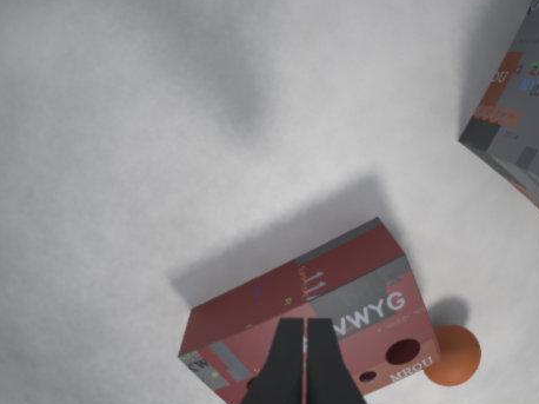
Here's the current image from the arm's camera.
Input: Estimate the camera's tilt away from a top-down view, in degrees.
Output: 20°
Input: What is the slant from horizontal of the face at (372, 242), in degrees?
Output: 90°
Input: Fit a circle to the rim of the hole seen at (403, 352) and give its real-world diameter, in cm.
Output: 2.0 cm
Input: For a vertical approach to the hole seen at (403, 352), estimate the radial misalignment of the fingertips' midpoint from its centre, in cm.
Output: 7.8 cm
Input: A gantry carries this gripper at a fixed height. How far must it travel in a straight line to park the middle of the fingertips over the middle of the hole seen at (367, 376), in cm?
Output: 8.1 cm
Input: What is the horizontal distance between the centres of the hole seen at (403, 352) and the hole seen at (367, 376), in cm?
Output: 2.4 cm
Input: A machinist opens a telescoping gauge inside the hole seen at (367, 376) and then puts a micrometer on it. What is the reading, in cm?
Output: 1.0 cm
